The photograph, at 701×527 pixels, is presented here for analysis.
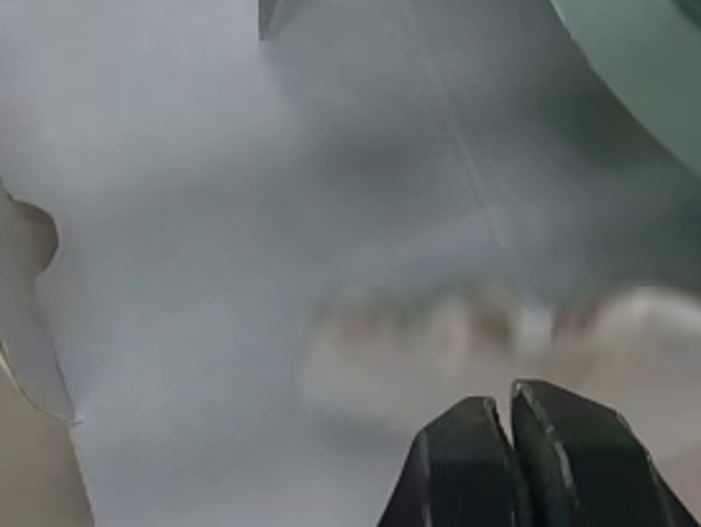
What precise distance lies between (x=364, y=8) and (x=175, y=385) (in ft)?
0.27

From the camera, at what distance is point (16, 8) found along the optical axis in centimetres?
19.6

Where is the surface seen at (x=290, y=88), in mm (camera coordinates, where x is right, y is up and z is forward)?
(-11, 33, 196)

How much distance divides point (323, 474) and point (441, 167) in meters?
0.06

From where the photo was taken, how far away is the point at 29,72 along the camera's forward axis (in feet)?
0.63

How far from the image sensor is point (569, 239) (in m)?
0.19

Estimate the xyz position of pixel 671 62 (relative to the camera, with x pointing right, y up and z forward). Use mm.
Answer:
(41, 26, 129)

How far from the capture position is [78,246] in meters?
0.18

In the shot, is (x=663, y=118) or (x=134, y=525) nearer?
(x=663, y=118)

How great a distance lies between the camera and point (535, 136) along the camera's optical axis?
0.645 ft

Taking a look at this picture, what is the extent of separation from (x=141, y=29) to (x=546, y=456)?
5.65 inches

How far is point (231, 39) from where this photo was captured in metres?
0.20

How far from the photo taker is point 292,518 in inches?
6.62

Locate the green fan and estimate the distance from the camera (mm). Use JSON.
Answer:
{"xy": [628, 44], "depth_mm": 135}

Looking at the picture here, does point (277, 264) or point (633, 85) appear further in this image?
point (277, 264)

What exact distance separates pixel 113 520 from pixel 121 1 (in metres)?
0.10

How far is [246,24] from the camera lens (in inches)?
7.84
